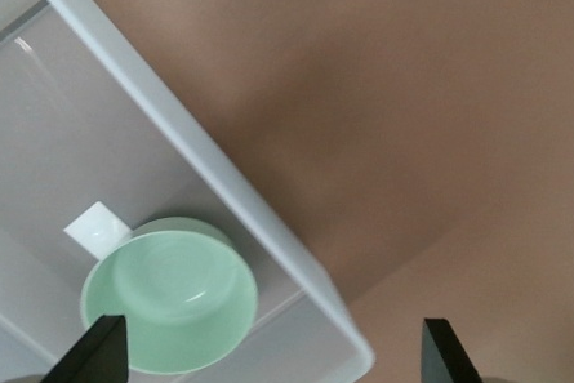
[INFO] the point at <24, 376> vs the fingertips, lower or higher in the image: Lower
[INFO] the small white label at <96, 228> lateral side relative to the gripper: Left
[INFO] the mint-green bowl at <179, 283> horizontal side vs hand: Left
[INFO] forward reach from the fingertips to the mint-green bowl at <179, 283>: 23.2 centimetres
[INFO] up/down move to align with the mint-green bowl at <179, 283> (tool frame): Down 7.6 centimetres
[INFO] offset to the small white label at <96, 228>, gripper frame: Left 15.0 centimetres; down 2.6 centimetres; forward 21.0 centimetres
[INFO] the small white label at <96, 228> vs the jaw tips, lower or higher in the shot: Higher
